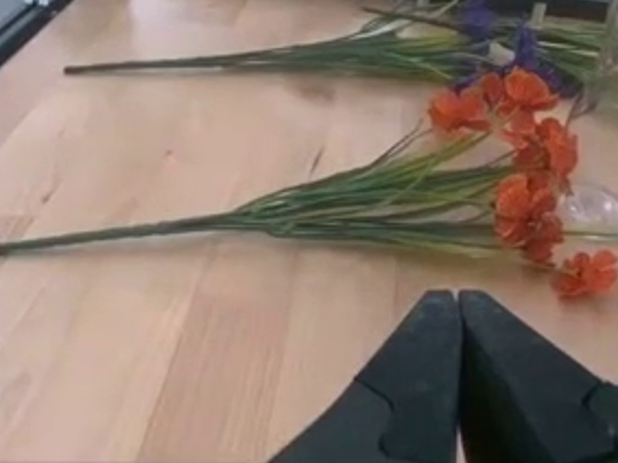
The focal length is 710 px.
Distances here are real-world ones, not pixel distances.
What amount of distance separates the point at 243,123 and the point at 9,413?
233mm

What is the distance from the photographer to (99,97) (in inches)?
18.70

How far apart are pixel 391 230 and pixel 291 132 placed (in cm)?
11.2

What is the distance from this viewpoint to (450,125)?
0.400 meters

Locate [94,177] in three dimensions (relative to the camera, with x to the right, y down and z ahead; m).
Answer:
(-0.117, -0.030, 0.407)

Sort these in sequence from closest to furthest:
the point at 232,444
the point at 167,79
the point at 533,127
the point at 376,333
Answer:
the point at 232,444 → the point at 376,333 → the point at 533,127 → the point at 167,79

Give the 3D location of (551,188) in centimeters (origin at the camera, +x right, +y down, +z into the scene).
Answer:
(12.8, -2.3, 36.4)

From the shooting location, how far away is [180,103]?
1.560ft

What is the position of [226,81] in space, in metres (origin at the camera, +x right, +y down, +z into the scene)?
(-0.056, -0.104, 0.500)

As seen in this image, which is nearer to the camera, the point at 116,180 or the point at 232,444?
the point at 232,444

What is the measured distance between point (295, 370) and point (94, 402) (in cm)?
8.1

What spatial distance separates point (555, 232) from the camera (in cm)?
36.1

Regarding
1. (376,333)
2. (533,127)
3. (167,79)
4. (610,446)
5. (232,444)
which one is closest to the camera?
(610,446)

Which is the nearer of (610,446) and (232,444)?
(610,446)

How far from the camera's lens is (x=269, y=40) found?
557 millimetres

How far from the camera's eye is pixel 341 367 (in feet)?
1.021

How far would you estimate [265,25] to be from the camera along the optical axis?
57.8cm

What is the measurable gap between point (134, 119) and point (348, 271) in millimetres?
187

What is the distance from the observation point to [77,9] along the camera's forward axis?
579 mm

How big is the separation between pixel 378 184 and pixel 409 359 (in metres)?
0.313

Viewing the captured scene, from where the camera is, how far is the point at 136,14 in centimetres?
57.8

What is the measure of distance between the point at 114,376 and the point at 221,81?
25.6cm
